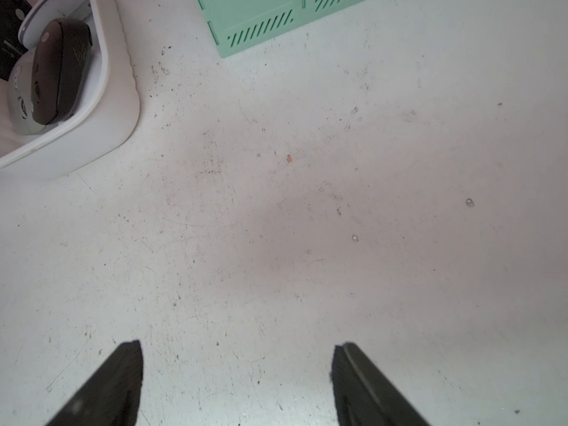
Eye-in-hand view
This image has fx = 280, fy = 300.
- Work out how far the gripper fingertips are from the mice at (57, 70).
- 27.3 cm.
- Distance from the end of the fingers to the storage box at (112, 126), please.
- 22.8 cm.
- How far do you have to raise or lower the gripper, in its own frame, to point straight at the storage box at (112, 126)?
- 3.3 cm up.
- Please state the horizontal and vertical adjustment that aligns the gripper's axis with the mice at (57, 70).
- 16.6 cm left, then 7.6 cm up.
